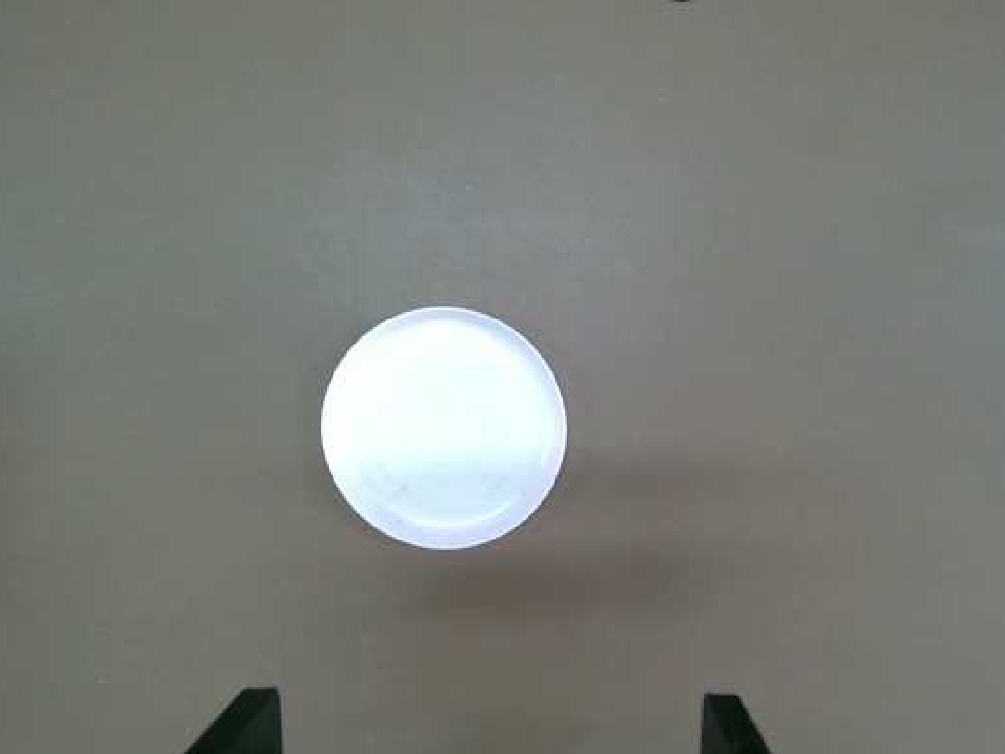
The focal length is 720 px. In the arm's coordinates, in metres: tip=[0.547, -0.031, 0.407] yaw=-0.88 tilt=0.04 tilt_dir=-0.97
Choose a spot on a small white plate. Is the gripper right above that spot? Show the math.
Small white plate: at (443, 413)
Where the gripper would land: (505, 463)
Gap right in the image ≈ -0.047 m
Gap up in the image ≈ 0.040 m
Image right, in the arm's axes = (cos(yaw), sin(yaw)) = (cos(-0.88), sin(-0.88)) = (0.637, -0.771)
Image up, in the arm's axes = (-sin(yaw), cos(yaw)) = (0.771, 0.637)
Move = gap right × image right + gap up × image up = -0.047 × (0.637, -0.771) + 0.040 × (0.771, 0.637) = (0.001, 0.062) m
Goal = tip + move = (0.547, -0.031) + (0.001, 0.062) = (0.548, 0.031) m
Distance to move = √(0.001² + 0.062²) = 0.062 m
Lined up (within 0.02 m)? 0.062 ≥ 0.02, so no
